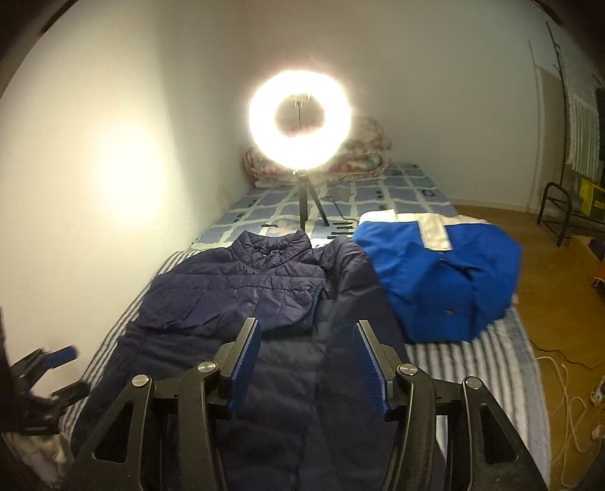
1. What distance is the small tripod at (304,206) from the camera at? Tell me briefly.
Somewhere near 736 millimetres.
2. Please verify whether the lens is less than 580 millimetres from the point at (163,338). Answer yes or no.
yes
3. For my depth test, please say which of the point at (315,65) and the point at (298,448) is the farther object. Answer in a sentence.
It would be the point at (315,65).
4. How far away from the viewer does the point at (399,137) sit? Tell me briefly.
Around 1328 millimetres.
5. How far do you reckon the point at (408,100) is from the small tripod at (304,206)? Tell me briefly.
Somewhere around 1188 millimetres.
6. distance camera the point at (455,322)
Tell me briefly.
About 309 millimetres.
